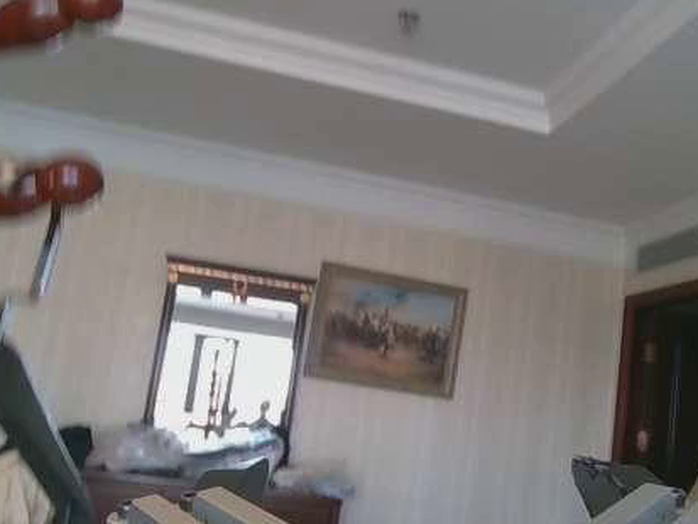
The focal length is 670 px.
From where this photo was taken, how far away is point column 159, row 5 (m)?
2.56m.
From where this photo was taken, how far away is point column 183, row 360 (m)?
3.32m.
From where this photo was taken, how far away is point column 298, row 452 (m)?
3.38m.
From where this photo was taken, how far away is point column 638, row 36 (m)?
2.18m.
From where this photo was taken, how far away is point column 210, row 212 (m)?
3.55m.
From where this photo was taken, how far away is point column 124, row 382 (m)?
3.31m.
Let me check the distance from point column 159, row 5 to point column 124, row 382. Report lengths in m.
1.75m.
Quick one: depth of point column 325, row 499 (m)?
2.87m.
